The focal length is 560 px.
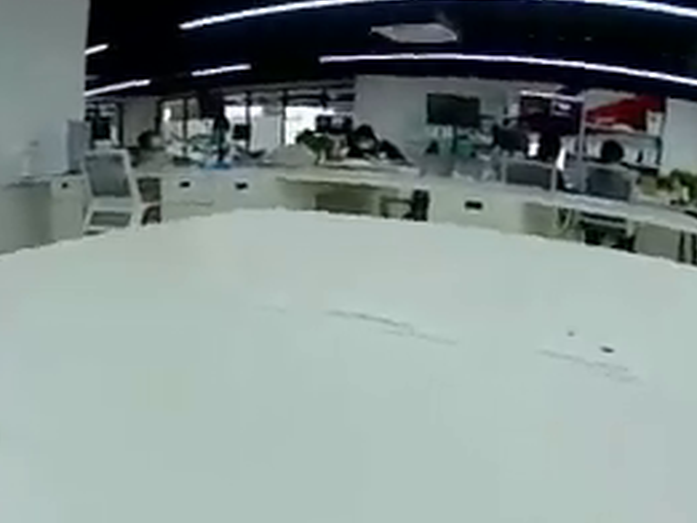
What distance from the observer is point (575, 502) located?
0.20 m

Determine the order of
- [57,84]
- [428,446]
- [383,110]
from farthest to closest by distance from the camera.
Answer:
1. [383,110]
2. [57,84]
3. [428,446]

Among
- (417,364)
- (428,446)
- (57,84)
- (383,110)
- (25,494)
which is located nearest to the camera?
(25,494)

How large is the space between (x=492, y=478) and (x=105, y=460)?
166mm

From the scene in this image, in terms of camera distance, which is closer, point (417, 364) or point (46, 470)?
point (46, 470)

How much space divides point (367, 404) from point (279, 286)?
240 millimetres

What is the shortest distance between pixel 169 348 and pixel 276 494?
0.565 ft

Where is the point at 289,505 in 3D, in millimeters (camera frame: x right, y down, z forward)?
(-22, 90, 195)

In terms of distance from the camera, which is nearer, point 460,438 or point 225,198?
point 460,438

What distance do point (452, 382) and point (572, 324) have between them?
0.17 metres

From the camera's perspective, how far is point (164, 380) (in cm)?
29.8

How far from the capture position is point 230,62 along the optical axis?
18.845 feet

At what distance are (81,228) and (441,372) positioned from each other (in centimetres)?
373.2

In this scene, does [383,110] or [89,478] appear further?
[383,110]

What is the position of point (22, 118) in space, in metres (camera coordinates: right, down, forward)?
(-2.649, -1.311, 4.034)

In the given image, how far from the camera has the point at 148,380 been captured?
29.7 centimetres

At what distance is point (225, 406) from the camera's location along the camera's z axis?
0.888 feet

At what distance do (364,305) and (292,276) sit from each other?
0.381 feet

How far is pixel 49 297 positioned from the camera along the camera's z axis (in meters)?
0.46

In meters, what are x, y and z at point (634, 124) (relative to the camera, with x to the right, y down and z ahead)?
(2.753, -1.451, 4.902)

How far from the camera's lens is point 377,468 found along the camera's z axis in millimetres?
223

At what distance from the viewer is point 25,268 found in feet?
1.93

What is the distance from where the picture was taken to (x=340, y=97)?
578.6cm
